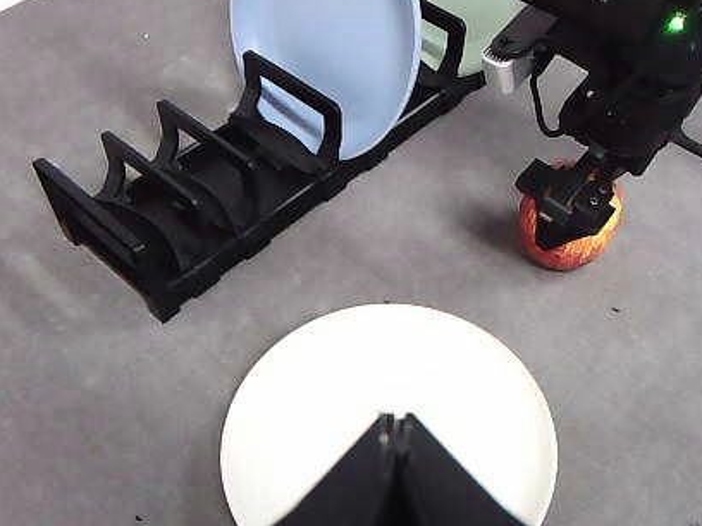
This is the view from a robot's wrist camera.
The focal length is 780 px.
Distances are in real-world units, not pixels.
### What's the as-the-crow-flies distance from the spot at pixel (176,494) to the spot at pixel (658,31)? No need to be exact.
~38cm

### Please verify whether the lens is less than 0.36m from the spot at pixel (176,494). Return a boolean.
false

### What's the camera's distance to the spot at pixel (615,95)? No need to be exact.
~44cm

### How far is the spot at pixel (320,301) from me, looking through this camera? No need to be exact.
~57cm

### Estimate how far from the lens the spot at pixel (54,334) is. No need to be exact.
~56cm

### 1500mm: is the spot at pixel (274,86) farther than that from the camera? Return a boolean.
false

